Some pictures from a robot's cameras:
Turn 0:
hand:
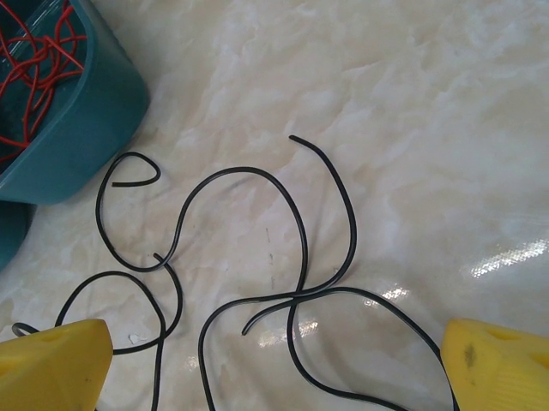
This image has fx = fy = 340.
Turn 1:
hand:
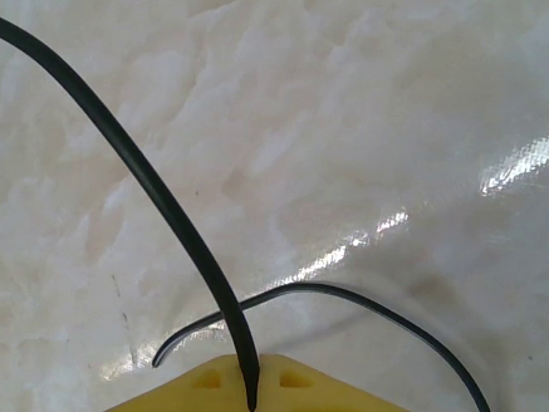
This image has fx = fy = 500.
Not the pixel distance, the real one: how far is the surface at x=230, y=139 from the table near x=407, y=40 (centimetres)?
They're about 7.1 centimeters apart.
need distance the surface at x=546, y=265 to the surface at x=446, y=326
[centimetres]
Best guess: 3.6 centimeters.
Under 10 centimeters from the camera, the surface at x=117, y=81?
nope
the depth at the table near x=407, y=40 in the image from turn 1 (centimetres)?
The table near x=407, y=40 in the image from turn 1 sits about 16.9 centimeters away.
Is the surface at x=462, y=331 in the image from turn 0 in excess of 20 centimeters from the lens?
nope
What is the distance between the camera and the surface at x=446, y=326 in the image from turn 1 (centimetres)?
Maybe 16.7 centimeters.
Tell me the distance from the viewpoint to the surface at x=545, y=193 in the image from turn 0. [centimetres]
I'd say 15.8 centimeters.
